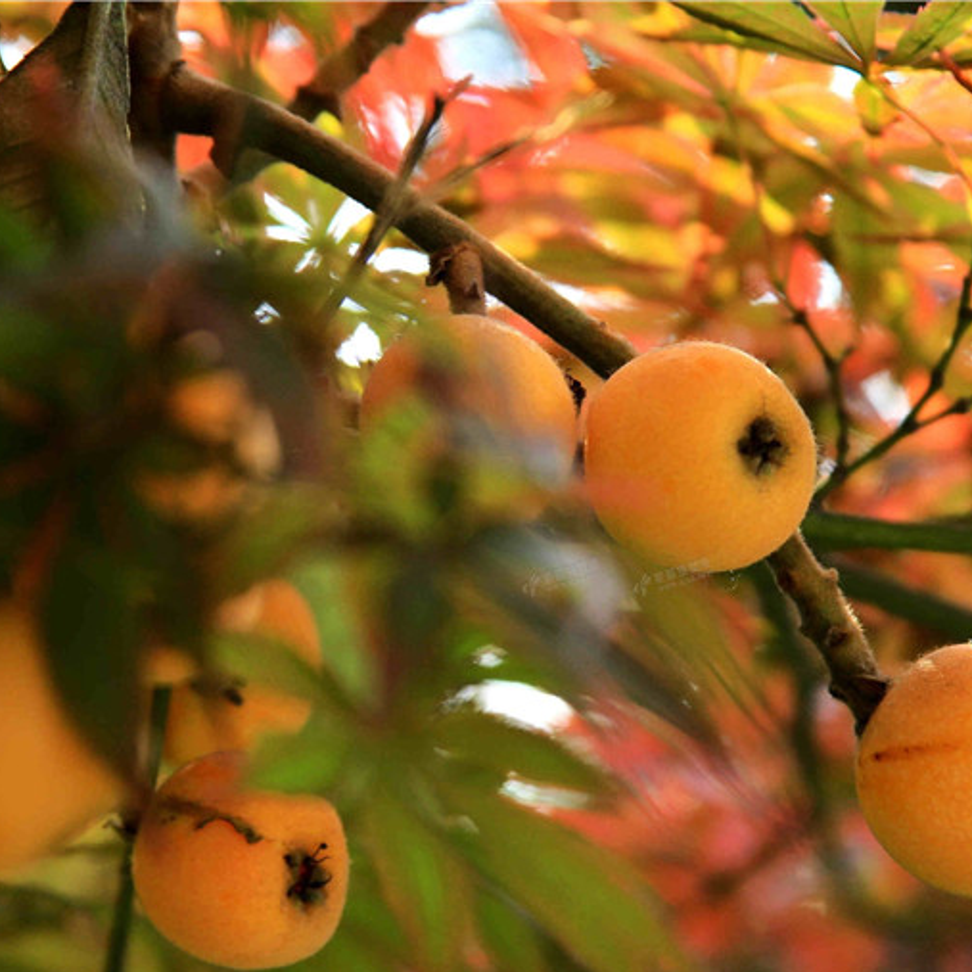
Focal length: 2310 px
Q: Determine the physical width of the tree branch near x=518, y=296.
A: It's about 7 mm across.
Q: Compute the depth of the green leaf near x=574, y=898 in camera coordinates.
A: Estimated at 346 mm.
